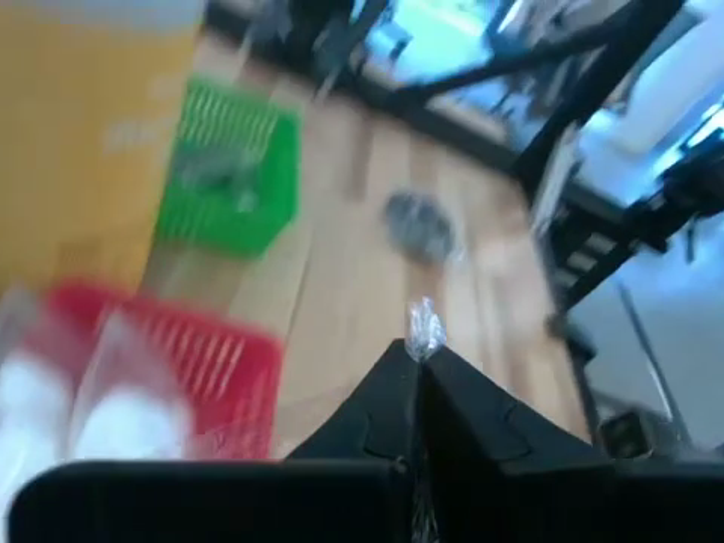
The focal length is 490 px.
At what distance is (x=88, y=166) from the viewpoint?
20.1cm

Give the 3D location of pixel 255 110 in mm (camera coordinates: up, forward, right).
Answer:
(142, 436, -94)

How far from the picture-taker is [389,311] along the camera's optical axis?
0.413m

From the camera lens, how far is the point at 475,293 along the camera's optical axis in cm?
48.5

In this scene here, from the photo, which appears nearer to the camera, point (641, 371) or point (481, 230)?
point (481, 230)

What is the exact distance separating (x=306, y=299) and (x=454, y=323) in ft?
0.462

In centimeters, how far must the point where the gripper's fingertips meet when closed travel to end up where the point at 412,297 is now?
33.0

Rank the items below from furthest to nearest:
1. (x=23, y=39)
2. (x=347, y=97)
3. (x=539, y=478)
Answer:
1. (x=347, y=97)
2. (x=23, y=39)
3. (x=539, y=478)

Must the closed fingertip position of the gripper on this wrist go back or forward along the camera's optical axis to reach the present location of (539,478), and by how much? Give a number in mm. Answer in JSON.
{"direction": "back", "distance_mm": 61}

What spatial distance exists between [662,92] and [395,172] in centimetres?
430.6

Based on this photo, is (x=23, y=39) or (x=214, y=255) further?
(x=214, y=255)

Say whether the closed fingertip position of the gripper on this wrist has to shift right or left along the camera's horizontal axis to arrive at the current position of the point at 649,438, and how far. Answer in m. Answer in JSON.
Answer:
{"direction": "right", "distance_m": 0.205}

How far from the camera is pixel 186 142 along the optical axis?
1.440 ft

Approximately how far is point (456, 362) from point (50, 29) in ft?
0.536

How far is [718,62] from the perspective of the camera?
3644 mm

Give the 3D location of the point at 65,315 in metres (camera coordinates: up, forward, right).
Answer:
(-0.021, 0.235, -0.141)

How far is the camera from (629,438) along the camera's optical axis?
0.374m

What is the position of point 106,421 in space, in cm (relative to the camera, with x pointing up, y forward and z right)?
(-6.0, 19.5, -10.1)

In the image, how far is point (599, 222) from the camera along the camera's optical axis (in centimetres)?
73.3

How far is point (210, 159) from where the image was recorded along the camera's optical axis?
417 mm

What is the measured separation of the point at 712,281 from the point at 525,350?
3.522m

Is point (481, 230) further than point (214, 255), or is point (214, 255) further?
point (481, 230)

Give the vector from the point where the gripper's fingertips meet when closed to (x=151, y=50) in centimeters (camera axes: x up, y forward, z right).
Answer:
(10.1, 7.1, -9.0)

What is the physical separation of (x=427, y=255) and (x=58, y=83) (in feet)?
1.188

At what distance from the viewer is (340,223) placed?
1.522 feet

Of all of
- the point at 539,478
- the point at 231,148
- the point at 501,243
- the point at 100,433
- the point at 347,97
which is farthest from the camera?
the point at 347,97

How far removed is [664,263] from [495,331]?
3162 mm
